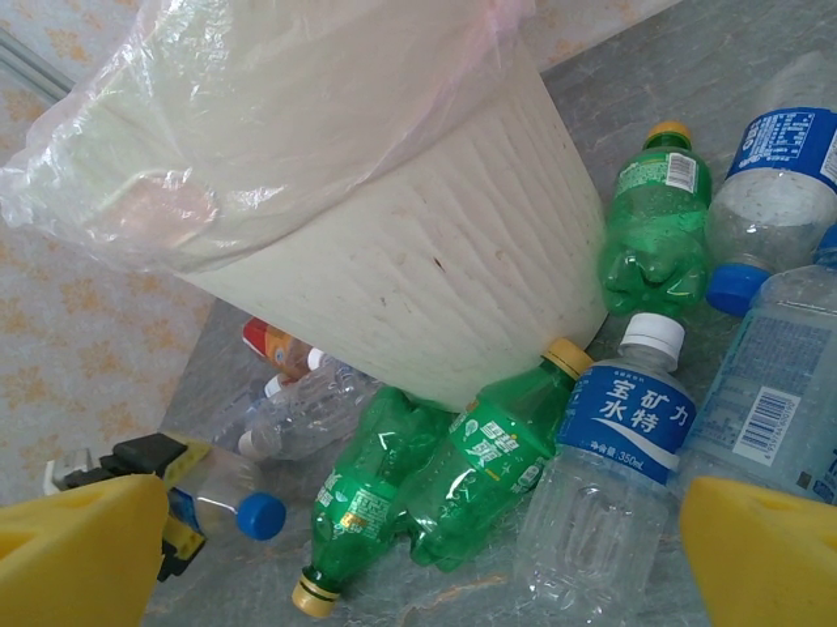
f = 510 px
[request] Which sits closer to the frame's right border: the green bottle near (492, 456) or the blue-capped bottle near (774, 208)?
[reply] the blue-capped bottle
[request] Viewed from the camera, which direction does the green bottle near (492, 456) move if it trades places with the blue-capped bottle near (774, 208): left or right?
[reply] right
